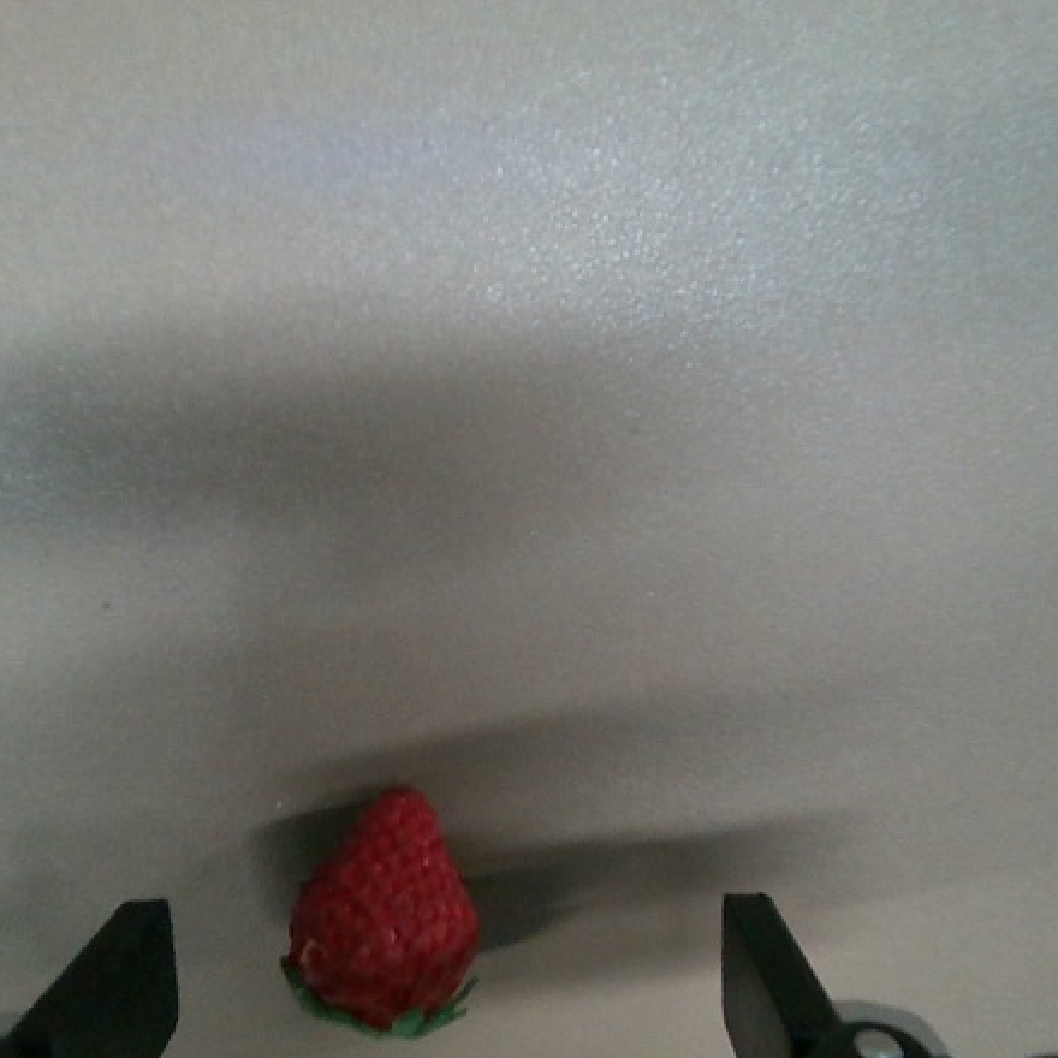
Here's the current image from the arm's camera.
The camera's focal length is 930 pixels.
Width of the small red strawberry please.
My estimate is 3cm.
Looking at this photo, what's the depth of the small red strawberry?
About 14cm from the camera.
